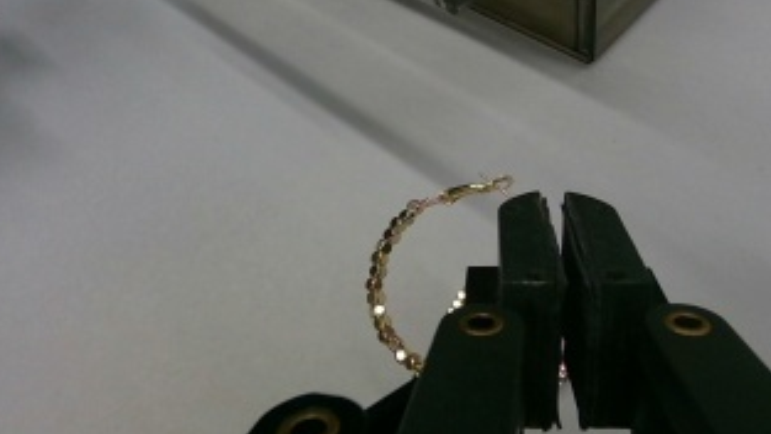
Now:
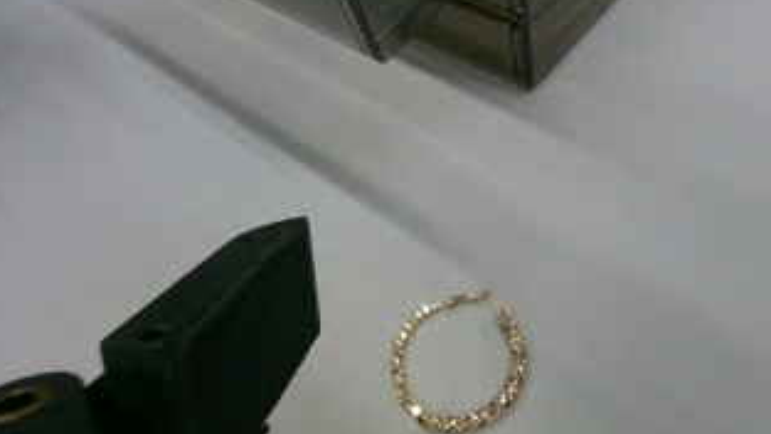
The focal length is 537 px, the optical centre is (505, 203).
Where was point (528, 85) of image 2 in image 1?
[588, 58]
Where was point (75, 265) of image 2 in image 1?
[125, 218]
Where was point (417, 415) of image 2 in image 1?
hidden
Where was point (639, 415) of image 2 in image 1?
hidden
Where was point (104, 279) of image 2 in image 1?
[154, 234]
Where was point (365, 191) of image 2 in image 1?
[418, 158]
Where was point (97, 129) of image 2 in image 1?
[150, 88]
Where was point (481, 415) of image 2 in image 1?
hidden
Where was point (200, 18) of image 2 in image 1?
out of view
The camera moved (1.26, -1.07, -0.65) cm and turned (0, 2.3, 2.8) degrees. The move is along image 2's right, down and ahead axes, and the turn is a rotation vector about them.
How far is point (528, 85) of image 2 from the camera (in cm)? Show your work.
In image 1: (588, 58)
Lens distortion: small
With the camera's turn undone = (588, 58) rotated by (0, -2.3, -2.8) degrees = (559, 55)
Shift in x = 559 - 528 = 31 px
Pixels from centre = 559 - 505 = 54 px
Depth = (focal length · move right - pixels from centre · move ahead) / shift = (537 · 1.26 - 54 · (-0.65)) / 31 = (676.62 - (-35.1)) / 31 = 711.72 / 31 = 23.0 cm
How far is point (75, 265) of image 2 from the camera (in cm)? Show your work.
In image 1: (125, 218)
Lens distortion: small
With the camera's turn undone = (125, 218) rotated by (0, -2.3, -2.8) degrees = (93, 238)
Shift in y = 238 - 265 = -27 px
Pixels from centre = 238 - 203 = 35 px
Depth = (focal length · move down - pixels from centre · move ahead) / shift = (537 · (-1.07) - 35 · (-0.65)) / (-27) = (-574.59 - (-22.75)) / (-27) = -551.84 / (-27) = 20.4 cm
